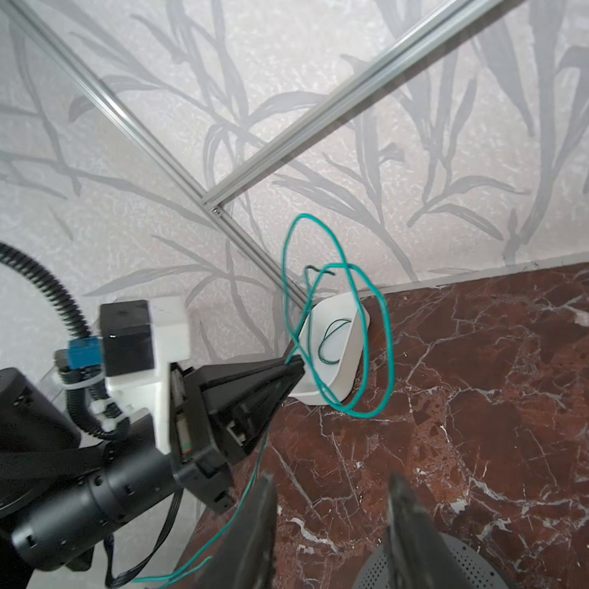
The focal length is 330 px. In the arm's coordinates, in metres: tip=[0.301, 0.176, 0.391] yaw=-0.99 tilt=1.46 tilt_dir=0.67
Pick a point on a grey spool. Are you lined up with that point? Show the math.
Grey spool: at (481, 569)
Where the gripper would land, going straight down: below the picture
Offset right in the picture ~ -0.057 m
Offset up in the picture ~ 0.068 m
Picture right, in the arm's axes = (cos(yaw), sin(yaw)) = (cos(-0.99), sin(-0.99)) = (0.549, -0.836)
Picture up, in the arm's axes = (-sin(yaw), cos(yaw)) = (0.836, 0.549)
Move = offset right * picture right + offset up * picture up = -0.057 * (0.549, -0.836) + 0.068 * (0.836, 0.549) = (0.026, 0.085) m
New position = tip + move = (0.301, 0.176) + (0.026, 0.085) = (0.327, 0.261) m
Distance to move = sqrt(0.026**2 + 0.085**2) = 0.089 m
Lined up (within 0.02 m)? 0.089 >= 0.02, so no
